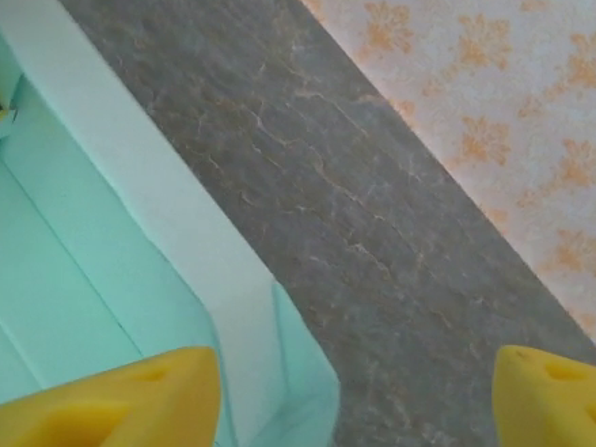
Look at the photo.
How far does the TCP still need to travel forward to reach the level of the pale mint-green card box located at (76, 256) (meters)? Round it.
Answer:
Still 0.14 m.
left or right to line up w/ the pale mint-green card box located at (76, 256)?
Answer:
Looks like left.
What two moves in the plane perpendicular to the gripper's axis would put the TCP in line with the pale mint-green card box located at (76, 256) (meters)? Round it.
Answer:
You'd move 0.14 m left and 0.08 m down.
